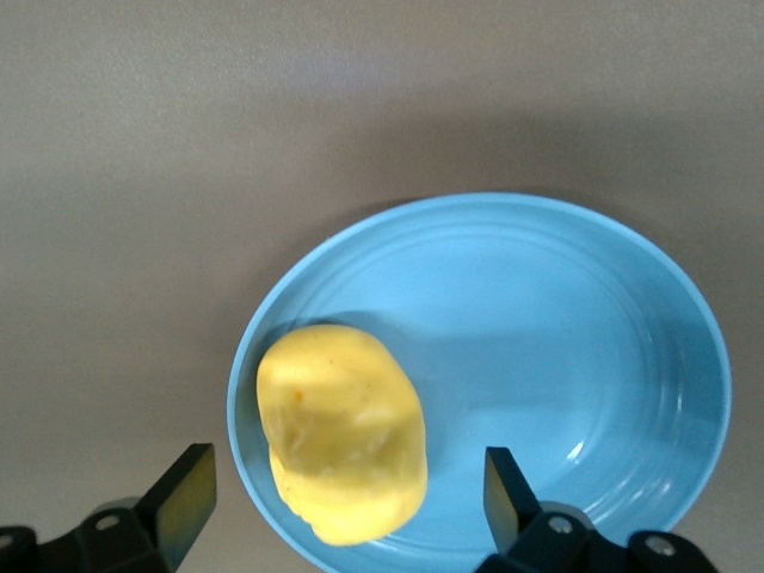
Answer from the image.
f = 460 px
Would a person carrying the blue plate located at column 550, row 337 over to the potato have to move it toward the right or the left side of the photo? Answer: left
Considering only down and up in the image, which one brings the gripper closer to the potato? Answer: up
